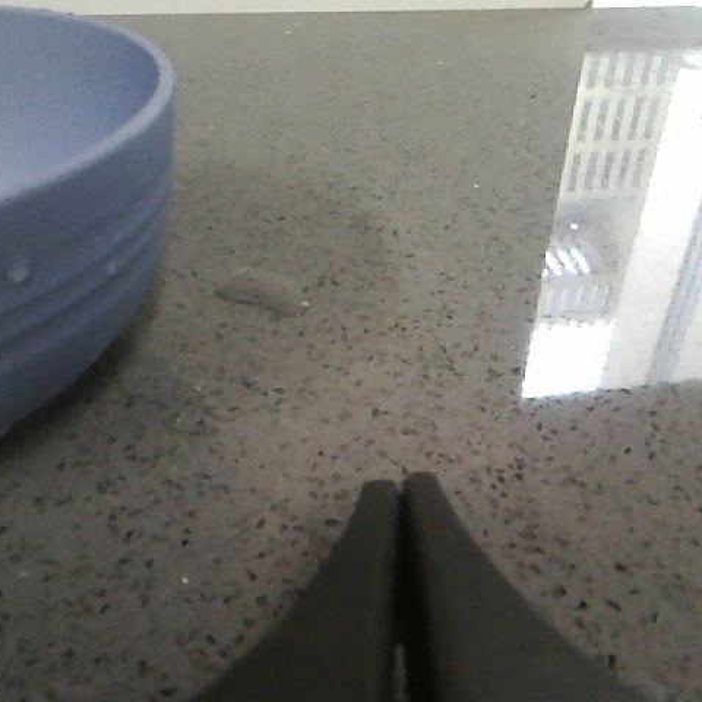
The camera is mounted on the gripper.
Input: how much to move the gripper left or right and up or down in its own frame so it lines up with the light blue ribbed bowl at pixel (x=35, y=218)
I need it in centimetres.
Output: Move the gripper 6.6 cm to the left and 4.5 cm up.
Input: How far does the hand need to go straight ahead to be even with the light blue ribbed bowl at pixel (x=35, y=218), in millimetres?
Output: 29 mm more.
